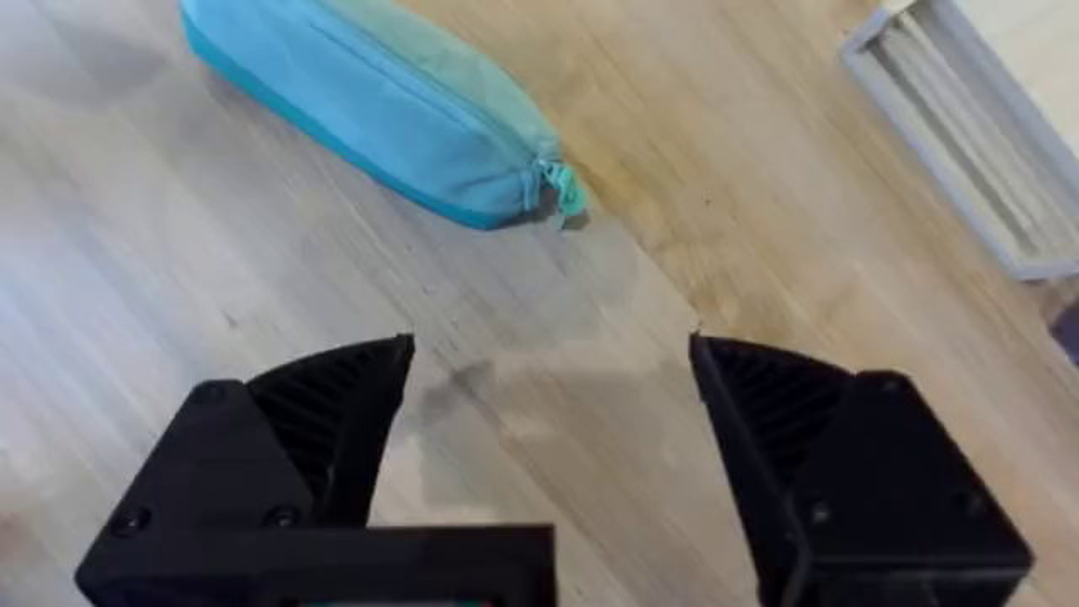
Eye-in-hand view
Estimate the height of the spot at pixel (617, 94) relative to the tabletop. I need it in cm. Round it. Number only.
0

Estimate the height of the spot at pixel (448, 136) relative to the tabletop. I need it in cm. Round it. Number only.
8

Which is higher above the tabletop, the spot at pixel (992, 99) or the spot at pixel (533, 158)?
spot at pixel (533, 158)

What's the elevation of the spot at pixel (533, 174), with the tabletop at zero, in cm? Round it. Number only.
6

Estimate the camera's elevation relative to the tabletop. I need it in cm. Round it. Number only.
37

